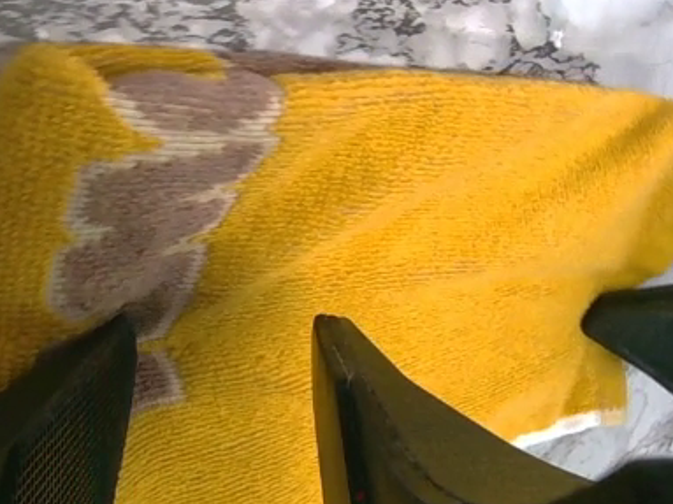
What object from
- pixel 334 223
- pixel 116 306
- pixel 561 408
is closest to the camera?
pixel 116 306

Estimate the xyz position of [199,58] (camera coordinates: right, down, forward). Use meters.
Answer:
(-0.025, -0.035, 0.136)

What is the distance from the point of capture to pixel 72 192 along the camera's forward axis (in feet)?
0.390

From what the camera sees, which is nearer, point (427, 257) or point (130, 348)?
point (130, 348)

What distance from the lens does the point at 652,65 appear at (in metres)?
0.282

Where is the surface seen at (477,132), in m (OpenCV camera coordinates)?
(0.034, -0.029, 0.191)

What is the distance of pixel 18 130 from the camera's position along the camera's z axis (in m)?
0.111

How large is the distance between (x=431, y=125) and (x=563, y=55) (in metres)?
0.082

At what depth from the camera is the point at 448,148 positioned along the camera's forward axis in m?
0.184

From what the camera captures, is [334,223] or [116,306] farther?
[334,223]

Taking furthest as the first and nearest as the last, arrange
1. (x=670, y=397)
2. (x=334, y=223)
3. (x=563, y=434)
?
(x=670, y=397) > (x=563, y=434) > (x=334, y=223)

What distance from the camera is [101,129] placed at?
4.57 inches

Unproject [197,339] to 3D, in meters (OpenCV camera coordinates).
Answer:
(-0.029, 0.018, 0.157)

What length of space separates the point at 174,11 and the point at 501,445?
0.095 m

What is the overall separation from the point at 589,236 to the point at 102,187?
6.89 inches

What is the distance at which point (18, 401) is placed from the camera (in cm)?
9.5

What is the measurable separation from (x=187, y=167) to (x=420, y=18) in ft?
0.271

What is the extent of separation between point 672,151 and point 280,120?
0.167m

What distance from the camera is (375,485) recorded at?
0.279 ft

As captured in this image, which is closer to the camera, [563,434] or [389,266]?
[389,266]

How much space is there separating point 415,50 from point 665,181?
0.401 feet

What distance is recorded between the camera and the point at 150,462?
0.154 metres

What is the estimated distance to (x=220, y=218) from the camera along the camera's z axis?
5.80 inches
